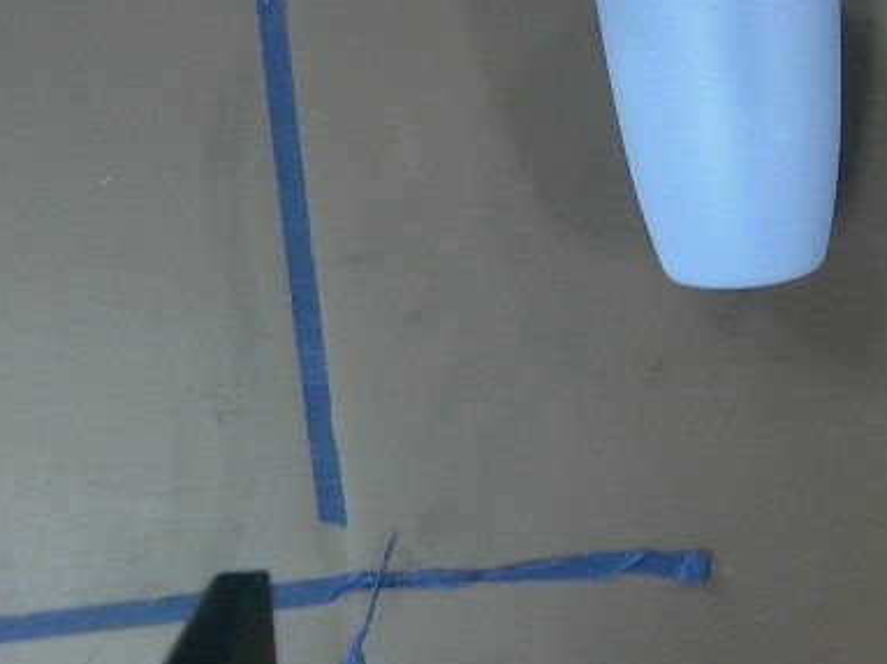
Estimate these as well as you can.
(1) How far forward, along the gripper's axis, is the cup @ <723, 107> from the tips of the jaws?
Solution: Roughly 0.171 m ahead of the tips.
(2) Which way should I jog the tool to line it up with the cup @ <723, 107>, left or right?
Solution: Should be right.
